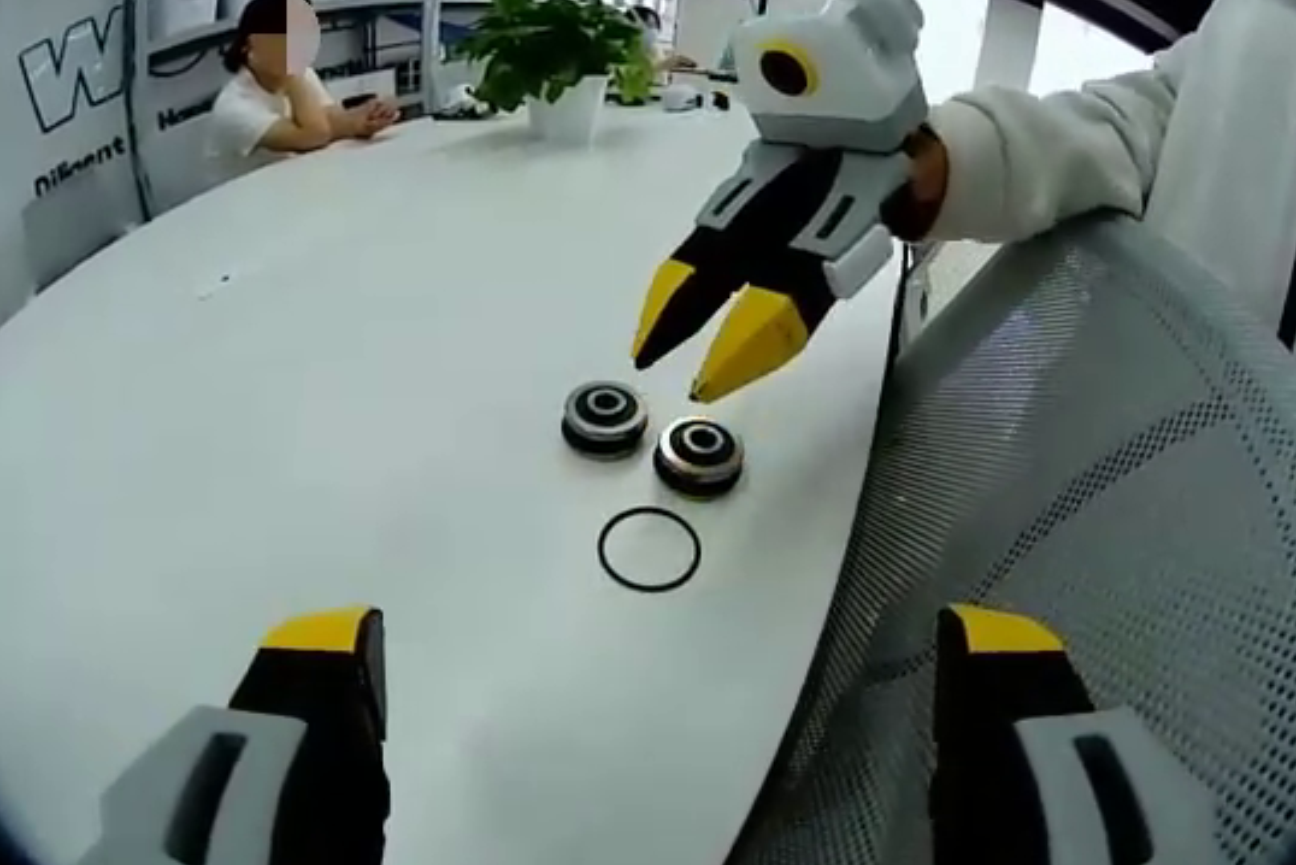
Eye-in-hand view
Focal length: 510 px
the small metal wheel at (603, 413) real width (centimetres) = 4.0
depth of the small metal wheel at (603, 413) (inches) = 9.9
